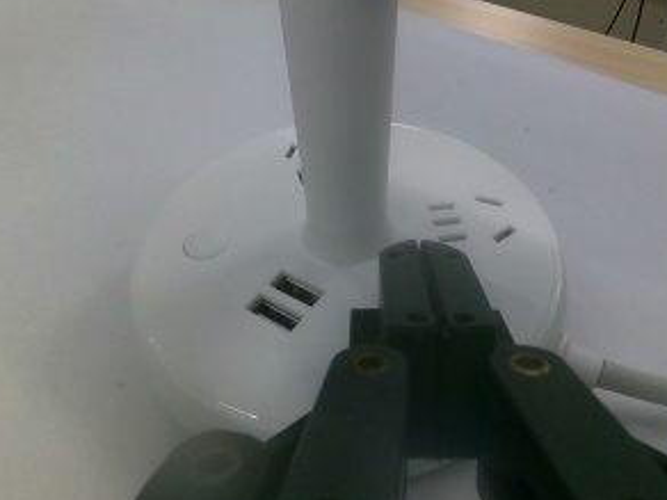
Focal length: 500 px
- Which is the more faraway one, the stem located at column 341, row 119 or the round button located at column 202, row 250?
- The round button
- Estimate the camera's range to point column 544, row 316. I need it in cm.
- Approx. 11.2 centimetres
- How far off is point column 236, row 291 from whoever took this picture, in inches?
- Approx. 4.8 inches
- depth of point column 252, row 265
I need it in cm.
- Approx. 12.8 centimetres
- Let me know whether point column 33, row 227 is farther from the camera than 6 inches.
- Yep
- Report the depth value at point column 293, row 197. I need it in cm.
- Approx. 14.6 centimetres
